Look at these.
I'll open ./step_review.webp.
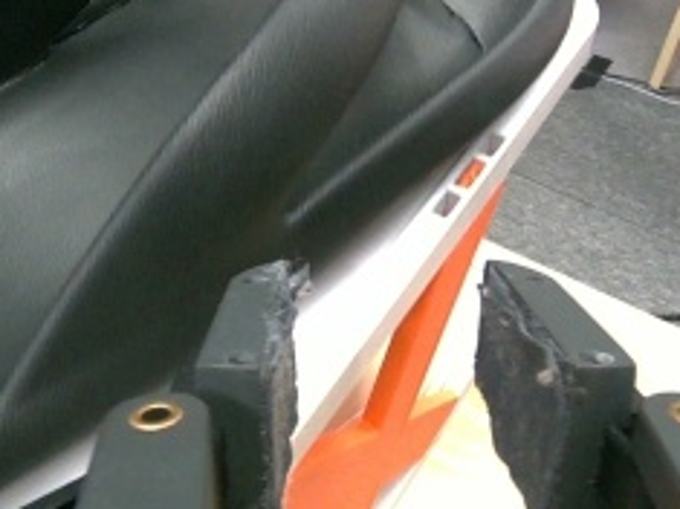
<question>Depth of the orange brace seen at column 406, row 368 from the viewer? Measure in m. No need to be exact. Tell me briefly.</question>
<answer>Estimated at 0.19 meters.</answer>
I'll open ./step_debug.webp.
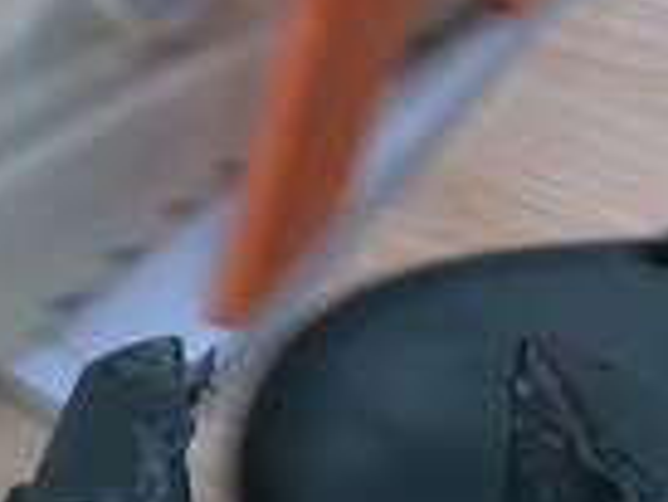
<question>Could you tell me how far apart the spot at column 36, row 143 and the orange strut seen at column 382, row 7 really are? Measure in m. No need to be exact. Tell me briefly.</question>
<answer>Straight line: 0.07 meters.</answer>
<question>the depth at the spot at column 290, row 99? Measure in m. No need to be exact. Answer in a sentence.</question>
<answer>Its depth is about 0.19 meters.</answer>
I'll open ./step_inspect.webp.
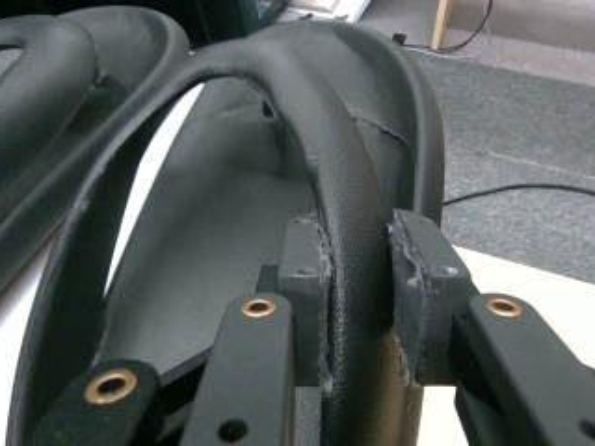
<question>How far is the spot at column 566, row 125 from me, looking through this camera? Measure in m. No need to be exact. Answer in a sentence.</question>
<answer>I'd say 1.19 meters.</answer>
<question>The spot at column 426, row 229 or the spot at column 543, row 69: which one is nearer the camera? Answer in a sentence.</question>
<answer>The spot at column 426, row 229 sits closer.</answer>
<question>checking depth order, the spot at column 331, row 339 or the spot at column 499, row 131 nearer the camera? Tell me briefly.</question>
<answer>the spot at column 331, row 339</answer>
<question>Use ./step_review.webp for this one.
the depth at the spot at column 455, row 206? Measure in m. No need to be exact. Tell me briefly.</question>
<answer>Maybe 0.17 meters.</answer>
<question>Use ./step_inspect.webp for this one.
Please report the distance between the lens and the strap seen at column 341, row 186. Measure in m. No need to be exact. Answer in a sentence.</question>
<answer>The depth is 0.09 meters.</answer>
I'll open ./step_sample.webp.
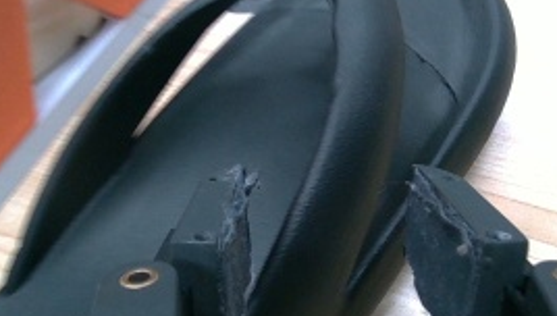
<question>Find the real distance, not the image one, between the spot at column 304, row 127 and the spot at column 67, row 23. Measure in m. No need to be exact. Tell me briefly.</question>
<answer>Around 0.13 meters.</answer>
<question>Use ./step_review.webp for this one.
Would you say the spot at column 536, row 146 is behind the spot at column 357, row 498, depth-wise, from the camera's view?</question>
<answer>Yes</answer>
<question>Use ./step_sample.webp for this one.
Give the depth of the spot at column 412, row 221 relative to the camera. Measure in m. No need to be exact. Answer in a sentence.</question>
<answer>I'd say 0.10 meters.</answer>
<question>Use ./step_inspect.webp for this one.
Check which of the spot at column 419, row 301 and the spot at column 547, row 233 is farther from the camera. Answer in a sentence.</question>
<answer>I'd go with the spot at column 547, row 233.</answer>
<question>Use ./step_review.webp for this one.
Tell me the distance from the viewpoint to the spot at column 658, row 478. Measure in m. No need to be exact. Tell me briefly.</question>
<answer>0.06 meters from the camera.</answer>
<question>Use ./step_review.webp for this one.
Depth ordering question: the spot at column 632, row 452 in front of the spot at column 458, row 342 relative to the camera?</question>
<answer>Yes</answer>
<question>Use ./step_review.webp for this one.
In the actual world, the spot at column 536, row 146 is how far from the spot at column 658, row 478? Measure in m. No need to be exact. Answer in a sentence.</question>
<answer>I'd say 1.38 meters.</answer>
